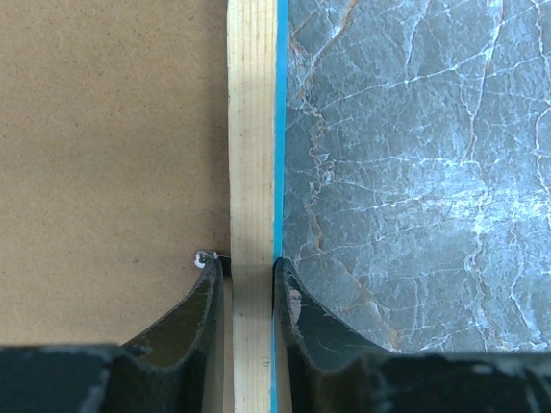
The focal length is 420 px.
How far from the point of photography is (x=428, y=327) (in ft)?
0.51

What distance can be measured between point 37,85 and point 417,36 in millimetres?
126

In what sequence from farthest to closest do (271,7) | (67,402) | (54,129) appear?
1. (54,129)
2. (271,7)
3. (67,402)

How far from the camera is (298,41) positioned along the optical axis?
0.13 m

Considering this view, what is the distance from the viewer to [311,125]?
14.0cm

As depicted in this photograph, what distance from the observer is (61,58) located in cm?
13.6

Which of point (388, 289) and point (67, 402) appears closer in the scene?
point (67, 402)

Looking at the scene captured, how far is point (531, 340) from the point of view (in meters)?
0.15

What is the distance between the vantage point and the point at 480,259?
14.5cm

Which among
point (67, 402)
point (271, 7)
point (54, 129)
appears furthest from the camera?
point (54, 129)

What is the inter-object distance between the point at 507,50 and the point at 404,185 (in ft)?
0.16

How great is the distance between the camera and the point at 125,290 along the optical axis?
0.532 feet

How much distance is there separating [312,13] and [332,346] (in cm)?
10.0

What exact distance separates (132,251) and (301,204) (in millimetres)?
67

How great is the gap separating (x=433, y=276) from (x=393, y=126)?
5.5 centimetres

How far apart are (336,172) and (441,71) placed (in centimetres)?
4.4

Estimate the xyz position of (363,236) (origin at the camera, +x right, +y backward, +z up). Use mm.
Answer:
(31, -149, -11)

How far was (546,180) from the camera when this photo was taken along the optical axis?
0.14 meters

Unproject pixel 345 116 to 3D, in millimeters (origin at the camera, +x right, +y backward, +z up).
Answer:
(23, -137, 29)

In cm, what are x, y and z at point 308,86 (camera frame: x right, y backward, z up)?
(1.0, -13.6, 3.9)

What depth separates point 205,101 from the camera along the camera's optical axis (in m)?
0.14

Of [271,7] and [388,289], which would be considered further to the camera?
[388,289]

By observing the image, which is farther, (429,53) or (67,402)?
(429,53)
